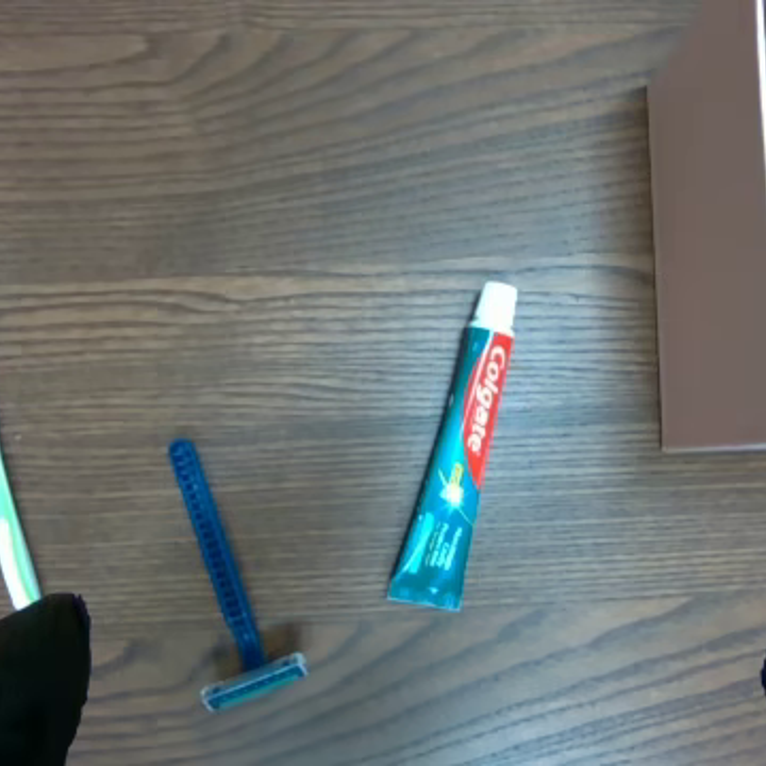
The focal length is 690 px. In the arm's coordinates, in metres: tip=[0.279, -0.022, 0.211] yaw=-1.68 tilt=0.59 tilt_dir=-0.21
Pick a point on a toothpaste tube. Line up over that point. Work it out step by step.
Toothpaste tube: at (433, 567)
Where the gripper would land: (395, 524)
Gap right in the picture ≈ 0.017 m
Gap up in the picture ≈ -0.017 m
Picture right, in the arm's axes = (cos(yaw), sin(yaw)) = (cos(-1.68), sin(-1.68)) = (-0.109, -0.994)
Picture up, in the arm's axes = (-sin(yaw), cos(yaw)) = (0.994, -0.109)
Move = gap right × picture right + gap up × picture up = 0.017 × (-0.109, -0.994) + (-0.017) × (0.994, -0.109) = (-0.019, -0.015) m
New position = tip + move = (0.279, -0.022) + (-0.019, -0.015) = (0.260, -0.037) m
Length of the move = √((-0.019)² + (-0.015)²) = 0.024 m
Lined up before moving (within 0.02 m)? 0.024 ≥ 0.02, so no
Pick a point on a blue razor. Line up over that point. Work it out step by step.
Blue razor: at (267, 677)
Where the gripper would land: (395, 524)
Gap right in the picture ≈ -0.052 m
Gap up in the picture ≈ -0.063 m
Picture right, in the arm's axes = (cos(yaw), sin(yaw)) = (cos(-1.68), sin(-1.68)) = (-0.109, -0.994)
Picture up, in the arm's axes = (-sin(yaw), cos(yaw)) = (0.994, -0.109)
Move = gap right × picture right + gap up × picture up = -0.052 × (-0.109, -0.994) + (-0.063) × (0.994, -0.109) = (-0.057, 0.059) m
New position = tip + move = (0.279, -0.022) + (-0.057, 0.059) = (0.222, 0.037) m
Length of the move = √((-0.057)² + 0.059²) = 0.082 m
Lined up before moving (within 0.02 m)? 0.082 ≥ 0.02, so no
